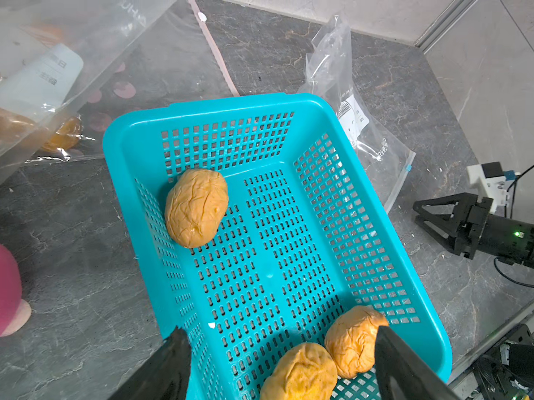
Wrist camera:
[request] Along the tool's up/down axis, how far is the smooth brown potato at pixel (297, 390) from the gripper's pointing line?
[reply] 17.0 cm down
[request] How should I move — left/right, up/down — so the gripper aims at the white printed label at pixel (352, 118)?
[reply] 12.0 cm to the right, 2.6 cm up
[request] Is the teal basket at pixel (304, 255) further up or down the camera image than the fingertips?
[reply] up
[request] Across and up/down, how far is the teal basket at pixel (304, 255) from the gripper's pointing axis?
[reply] 3.1 cm to the right, 13.1 cm down
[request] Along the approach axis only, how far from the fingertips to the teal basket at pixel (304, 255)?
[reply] 22.4 cm
